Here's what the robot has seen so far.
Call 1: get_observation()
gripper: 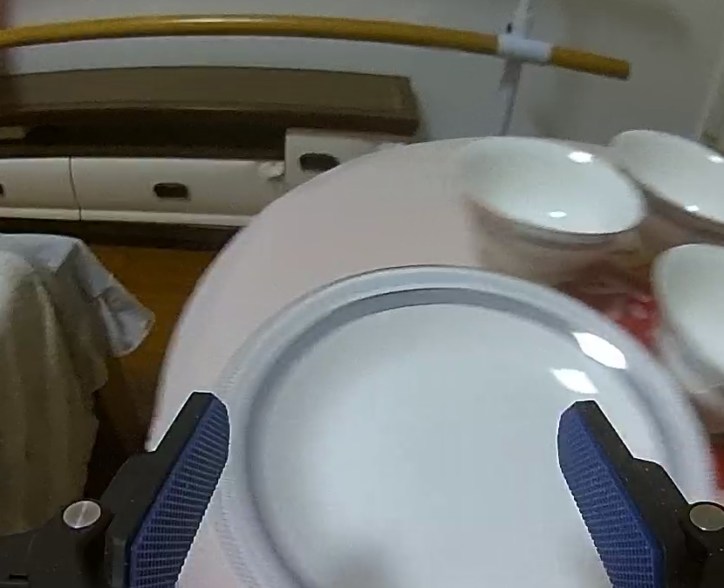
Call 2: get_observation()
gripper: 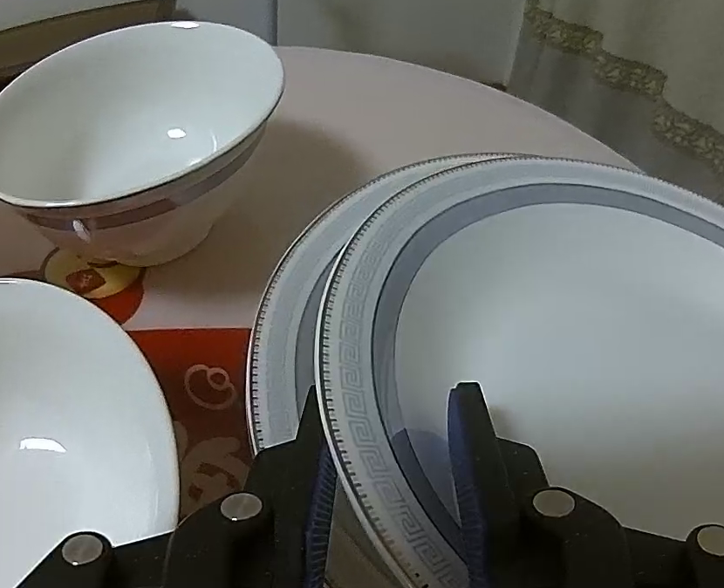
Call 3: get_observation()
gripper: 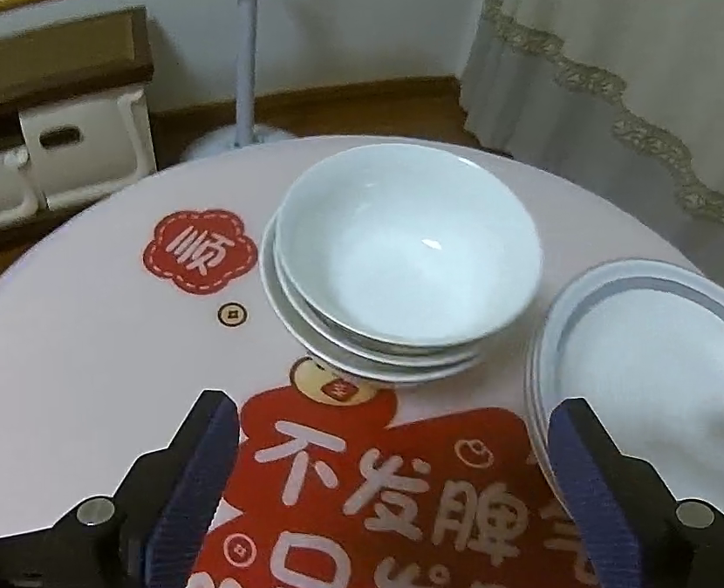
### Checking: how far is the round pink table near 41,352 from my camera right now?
263 mm

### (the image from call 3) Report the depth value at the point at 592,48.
1040 mm

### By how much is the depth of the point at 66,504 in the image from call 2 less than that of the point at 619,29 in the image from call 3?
782 mm

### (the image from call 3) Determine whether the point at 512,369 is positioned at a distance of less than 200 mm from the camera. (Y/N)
N

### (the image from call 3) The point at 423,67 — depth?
1611 mm

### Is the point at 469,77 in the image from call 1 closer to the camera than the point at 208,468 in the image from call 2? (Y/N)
N

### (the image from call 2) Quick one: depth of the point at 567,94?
1192 mm

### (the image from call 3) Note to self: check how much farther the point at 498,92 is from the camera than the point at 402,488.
1088 mm

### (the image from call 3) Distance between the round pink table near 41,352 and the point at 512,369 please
266 mm

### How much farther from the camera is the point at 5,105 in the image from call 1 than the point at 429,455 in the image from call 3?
867 mm

